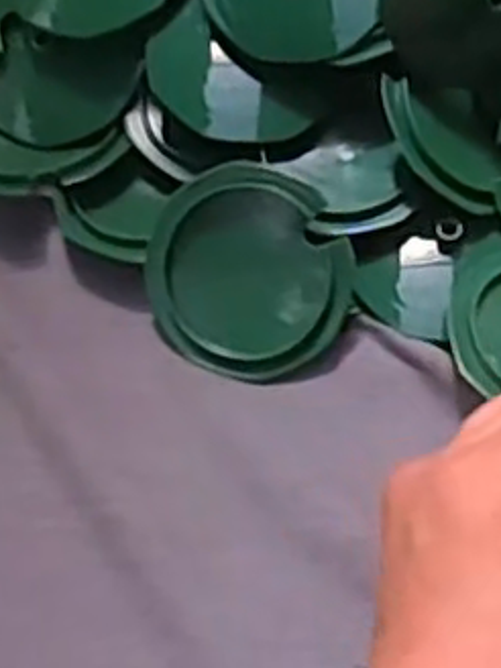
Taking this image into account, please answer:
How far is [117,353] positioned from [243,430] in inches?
2.32

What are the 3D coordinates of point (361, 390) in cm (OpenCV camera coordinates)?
(4.0, 2.0, 43.2)

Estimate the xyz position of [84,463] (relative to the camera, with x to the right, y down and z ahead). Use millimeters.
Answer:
(-58, 45, 433)

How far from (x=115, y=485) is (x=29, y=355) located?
2.57 inches

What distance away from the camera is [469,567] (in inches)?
10.77

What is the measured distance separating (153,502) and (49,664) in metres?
0.062

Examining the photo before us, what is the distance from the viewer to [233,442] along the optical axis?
0.432m

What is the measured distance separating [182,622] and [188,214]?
145 millimetres

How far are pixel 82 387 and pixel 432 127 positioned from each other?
0.162 m

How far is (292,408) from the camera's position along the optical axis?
1.429ft

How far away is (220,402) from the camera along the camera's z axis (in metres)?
0.442

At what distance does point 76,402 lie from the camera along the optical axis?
0.447 m

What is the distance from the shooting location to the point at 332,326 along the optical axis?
0.433 m

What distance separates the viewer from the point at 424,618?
0.904 ft

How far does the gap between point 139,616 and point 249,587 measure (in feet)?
0.120

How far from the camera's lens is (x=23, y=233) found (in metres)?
0.489

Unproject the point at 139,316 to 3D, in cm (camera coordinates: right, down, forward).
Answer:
(-4.2, -0.7, 46.6)

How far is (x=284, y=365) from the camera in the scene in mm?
439
